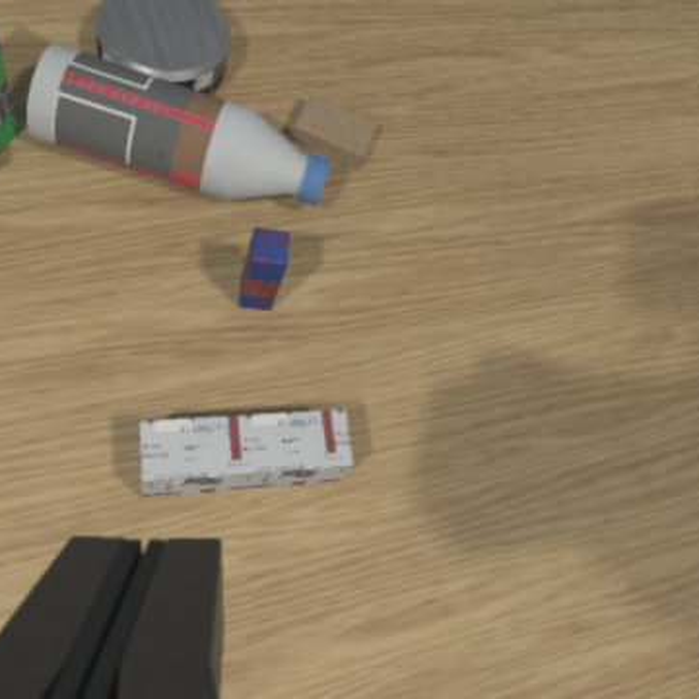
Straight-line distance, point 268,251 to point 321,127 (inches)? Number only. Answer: 5.4
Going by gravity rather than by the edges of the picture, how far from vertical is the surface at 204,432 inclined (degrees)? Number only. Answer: 90
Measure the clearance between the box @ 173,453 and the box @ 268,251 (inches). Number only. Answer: 3.0
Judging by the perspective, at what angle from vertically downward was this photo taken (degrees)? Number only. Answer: 27
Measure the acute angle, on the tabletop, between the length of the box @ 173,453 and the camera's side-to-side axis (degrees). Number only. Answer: 8
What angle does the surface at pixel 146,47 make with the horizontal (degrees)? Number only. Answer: 0
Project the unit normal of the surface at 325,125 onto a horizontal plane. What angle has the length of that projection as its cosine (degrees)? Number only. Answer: 89
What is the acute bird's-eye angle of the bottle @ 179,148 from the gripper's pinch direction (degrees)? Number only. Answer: 12
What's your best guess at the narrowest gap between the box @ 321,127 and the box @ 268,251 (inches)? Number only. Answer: 4.1
